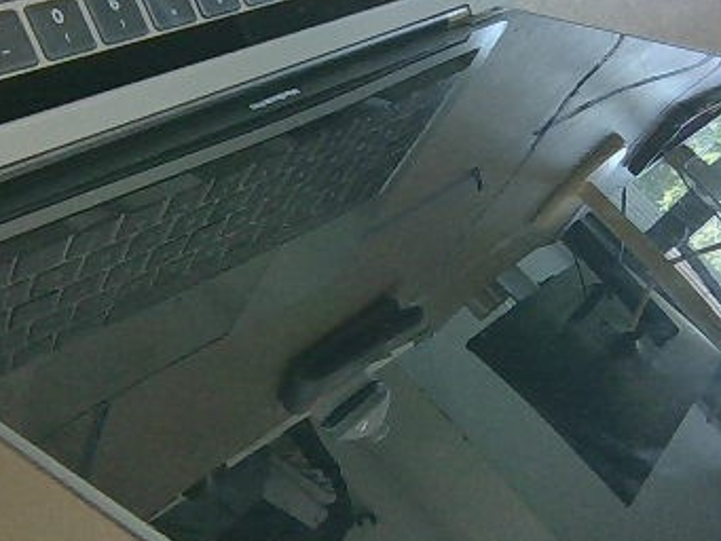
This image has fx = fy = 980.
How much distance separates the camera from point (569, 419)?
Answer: about 7.7 in
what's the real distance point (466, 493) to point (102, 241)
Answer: about 4.9 in
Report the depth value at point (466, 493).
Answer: about 7.1 in
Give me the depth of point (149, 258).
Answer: about 9.9 in
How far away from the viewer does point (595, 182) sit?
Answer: about 11.1 in
